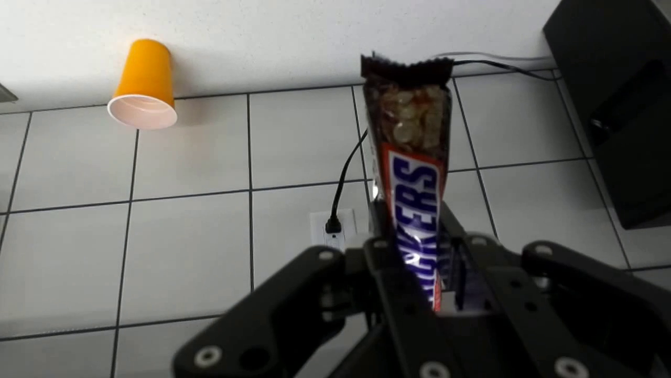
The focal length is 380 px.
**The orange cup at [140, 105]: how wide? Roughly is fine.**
about 0.08 m

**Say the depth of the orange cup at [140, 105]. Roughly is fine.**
about 0.59 m

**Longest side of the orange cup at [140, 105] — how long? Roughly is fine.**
about 0.13 m

